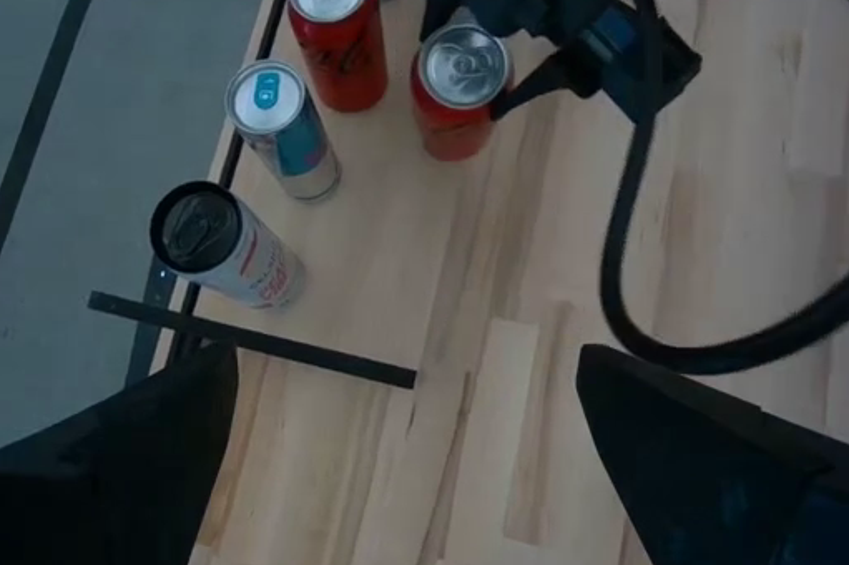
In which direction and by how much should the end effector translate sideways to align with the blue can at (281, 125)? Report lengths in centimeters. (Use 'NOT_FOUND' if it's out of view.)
Left 6.9 cm.
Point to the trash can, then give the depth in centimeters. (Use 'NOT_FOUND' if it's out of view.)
NOT_FOUND
